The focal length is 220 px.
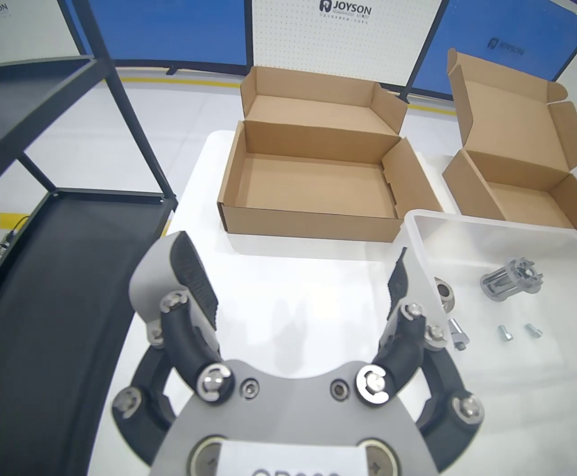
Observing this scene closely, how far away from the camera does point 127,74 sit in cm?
169.2

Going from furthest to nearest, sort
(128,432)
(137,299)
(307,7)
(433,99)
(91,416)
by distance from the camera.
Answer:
(433,99) > (307,7) > (91,416) > (137,299) > (128,432)

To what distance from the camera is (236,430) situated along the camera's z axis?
53mm

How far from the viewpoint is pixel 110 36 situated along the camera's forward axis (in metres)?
1.435

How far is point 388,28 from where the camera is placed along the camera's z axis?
4.740 feet

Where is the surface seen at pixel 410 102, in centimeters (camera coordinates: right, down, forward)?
(109.7, -121.7, 189.9)

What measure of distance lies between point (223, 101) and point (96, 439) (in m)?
1.861

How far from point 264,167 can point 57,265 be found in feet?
1.762

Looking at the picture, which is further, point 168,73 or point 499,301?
point 168,73

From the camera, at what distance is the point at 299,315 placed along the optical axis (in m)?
0.272

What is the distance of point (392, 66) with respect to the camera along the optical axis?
5.396 feet

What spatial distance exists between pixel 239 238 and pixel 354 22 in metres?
1.914

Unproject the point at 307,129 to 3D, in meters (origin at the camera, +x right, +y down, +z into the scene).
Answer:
(0.035, -0.204, 0.407)

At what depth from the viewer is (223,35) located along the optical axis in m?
1.481

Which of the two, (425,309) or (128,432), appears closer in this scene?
(128,432)

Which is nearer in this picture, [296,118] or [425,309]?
[425,309]

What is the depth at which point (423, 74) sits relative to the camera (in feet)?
5.726

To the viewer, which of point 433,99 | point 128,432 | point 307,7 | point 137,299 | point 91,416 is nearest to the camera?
point 128,432

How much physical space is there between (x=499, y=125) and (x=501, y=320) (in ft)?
1.384

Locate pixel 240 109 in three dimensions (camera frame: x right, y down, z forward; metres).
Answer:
(-0.345, -0.924, 1.533)

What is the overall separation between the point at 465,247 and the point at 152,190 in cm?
126.3

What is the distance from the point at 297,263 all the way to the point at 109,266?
458 millimetres

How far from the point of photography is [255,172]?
412 millimetres
